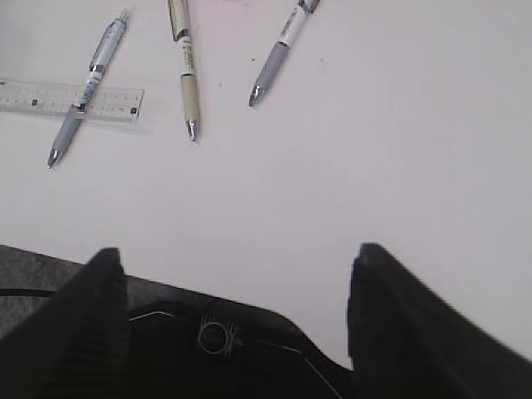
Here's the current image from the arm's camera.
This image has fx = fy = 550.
> left/right distance from the fingertips to the ruler near (34,98)
A rough figure will do.
Left by 17cm
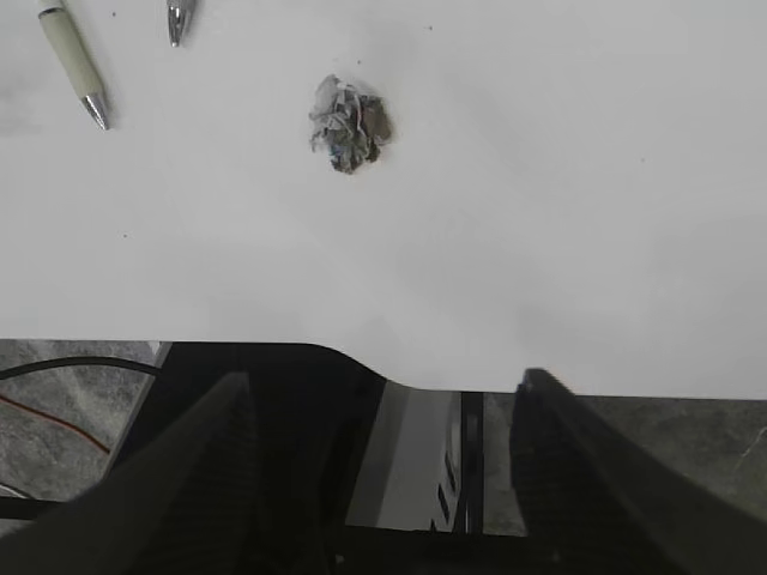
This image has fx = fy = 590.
> left/right distance from the fingertips to the crumpled paper ball
A rough figure will do.
Left by 1cm
